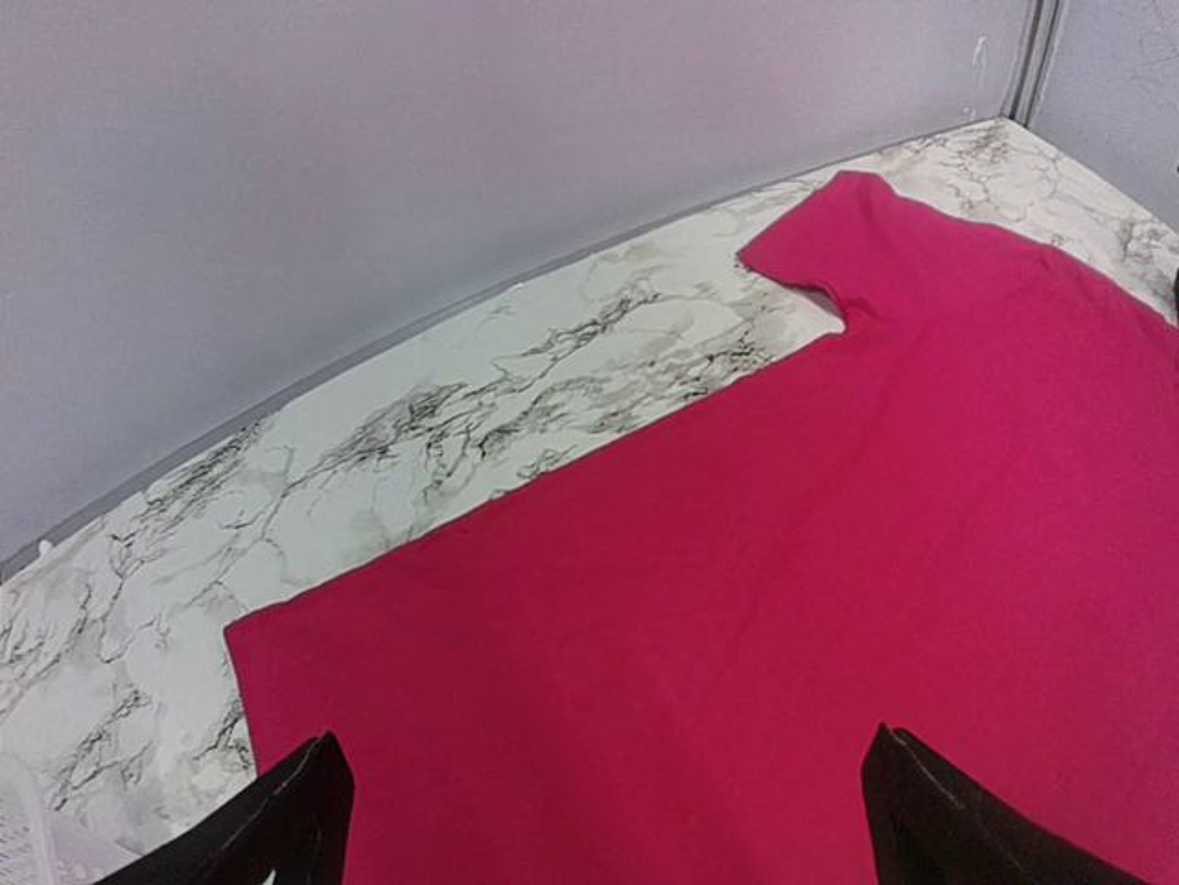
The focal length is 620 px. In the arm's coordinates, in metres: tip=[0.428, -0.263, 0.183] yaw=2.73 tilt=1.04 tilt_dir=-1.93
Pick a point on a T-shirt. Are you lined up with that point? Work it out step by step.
T-shirt: pixel (632, 672)
Going straight down, the gripper lands at: (649, 813)
Offset right in the image ~ -0.005 m
Offset up in the image ~ 0.064 m
Image right, in the arm's axes = (cos(yaw), sin(yaw)) = (cos(2.73), sin(2.73)) = (-0.916, 0.400)
Image up, in the arm's axes = (-sin(yaw), cos(yaw)) = (-0.400, -0.916)
Move = offset right * image right + offset up * image up = -0.005 * (-0.916, 0.400) + 0.064 * (-0.400, -0.916) = (-0.021, -0.061) m
New position = tip + move = (0.428, -0.263) + (-0.021, -0.061) = (0.407, -0.324) m
Distance to move = sqrt((-0.021)**2 + (-0.061)**2) = 0.065 m
Lined up (within 0.02 m)? 0.065 >= 0.02, so no
